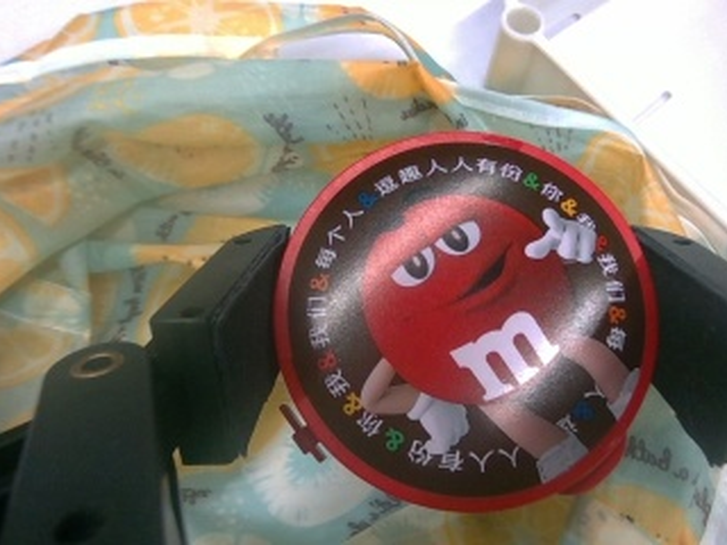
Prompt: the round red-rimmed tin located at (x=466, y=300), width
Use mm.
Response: 68 millimetres

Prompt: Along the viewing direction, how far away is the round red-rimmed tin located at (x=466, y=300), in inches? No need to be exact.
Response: 3 inches

